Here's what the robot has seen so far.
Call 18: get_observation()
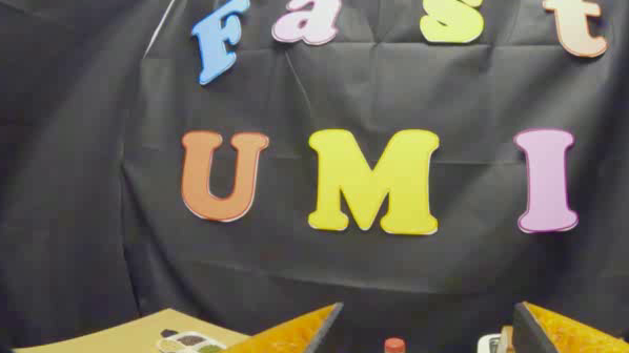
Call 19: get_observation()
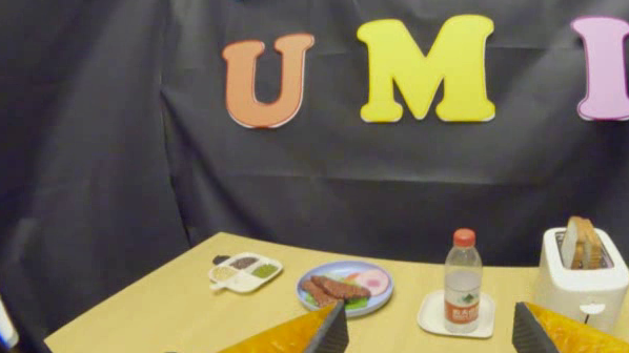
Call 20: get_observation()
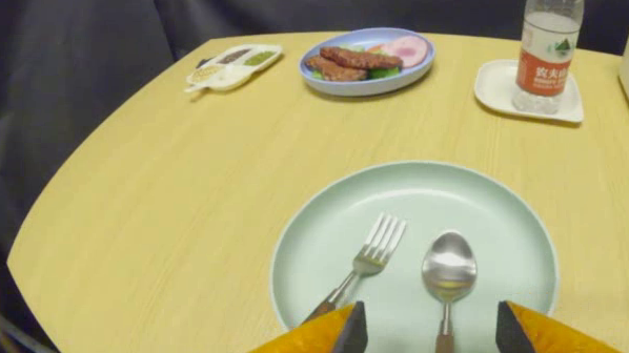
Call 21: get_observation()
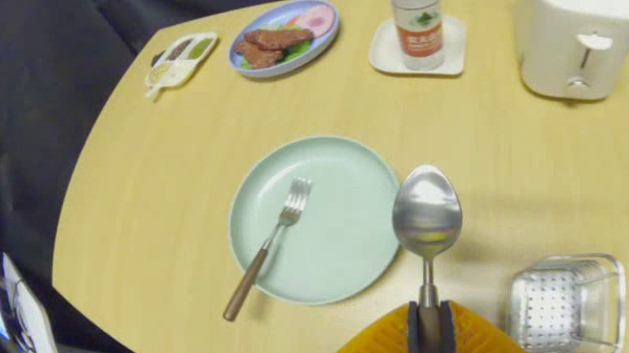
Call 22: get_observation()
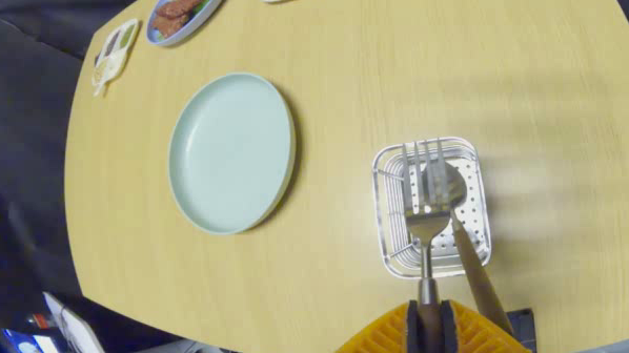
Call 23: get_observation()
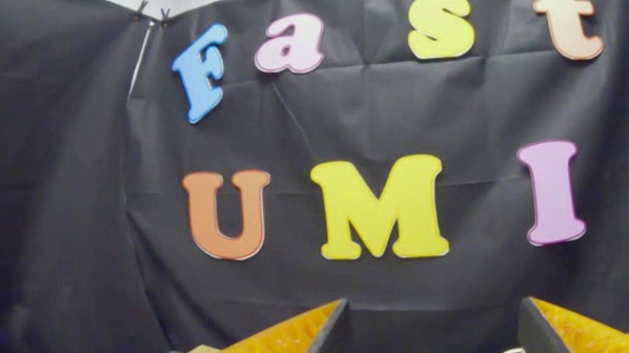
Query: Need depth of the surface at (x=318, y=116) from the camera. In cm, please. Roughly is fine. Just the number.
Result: 93
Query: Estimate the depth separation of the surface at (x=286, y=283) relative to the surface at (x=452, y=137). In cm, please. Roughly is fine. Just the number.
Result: 13
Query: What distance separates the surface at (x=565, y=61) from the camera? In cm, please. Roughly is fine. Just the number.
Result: 68
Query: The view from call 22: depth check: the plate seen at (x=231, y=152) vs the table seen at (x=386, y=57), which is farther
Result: plate
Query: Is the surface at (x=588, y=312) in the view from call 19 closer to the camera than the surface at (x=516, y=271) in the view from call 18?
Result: yes
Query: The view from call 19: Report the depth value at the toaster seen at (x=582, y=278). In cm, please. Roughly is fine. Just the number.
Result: 33
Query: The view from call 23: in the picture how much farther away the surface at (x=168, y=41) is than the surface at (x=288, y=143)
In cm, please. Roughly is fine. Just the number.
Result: 23
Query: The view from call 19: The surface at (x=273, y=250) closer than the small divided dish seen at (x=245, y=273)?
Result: no
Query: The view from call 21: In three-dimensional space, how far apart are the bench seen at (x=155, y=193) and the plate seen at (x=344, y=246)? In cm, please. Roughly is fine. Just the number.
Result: 33
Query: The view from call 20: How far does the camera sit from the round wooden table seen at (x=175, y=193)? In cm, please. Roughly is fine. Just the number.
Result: 38
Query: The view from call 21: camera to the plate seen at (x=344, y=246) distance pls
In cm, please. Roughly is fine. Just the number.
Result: 35
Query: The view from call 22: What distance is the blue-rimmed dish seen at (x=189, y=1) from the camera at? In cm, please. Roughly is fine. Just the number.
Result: 49
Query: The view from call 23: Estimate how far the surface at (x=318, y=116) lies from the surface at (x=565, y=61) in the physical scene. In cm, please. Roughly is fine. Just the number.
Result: 71
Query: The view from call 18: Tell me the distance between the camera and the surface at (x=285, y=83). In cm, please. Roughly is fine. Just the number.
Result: 99
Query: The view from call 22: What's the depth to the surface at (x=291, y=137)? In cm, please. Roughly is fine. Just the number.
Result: 36
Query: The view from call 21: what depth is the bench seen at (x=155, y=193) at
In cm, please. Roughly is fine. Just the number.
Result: 50
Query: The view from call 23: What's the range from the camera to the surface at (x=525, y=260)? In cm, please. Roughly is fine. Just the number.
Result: 69
